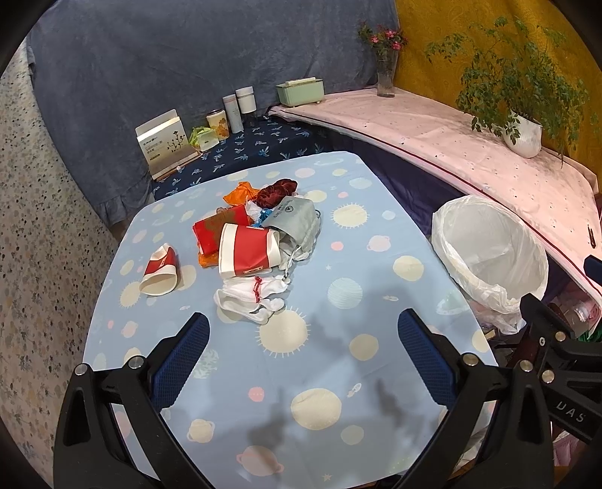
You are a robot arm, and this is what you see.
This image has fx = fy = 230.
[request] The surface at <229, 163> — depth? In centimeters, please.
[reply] 72.7
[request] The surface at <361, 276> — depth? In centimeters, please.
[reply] 31.6
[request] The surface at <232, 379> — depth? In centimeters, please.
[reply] 23.8
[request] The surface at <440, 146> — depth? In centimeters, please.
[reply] 49.8
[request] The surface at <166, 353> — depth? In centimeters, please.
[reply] 7.2
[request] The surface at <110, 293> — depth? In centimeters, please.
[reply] 36.4
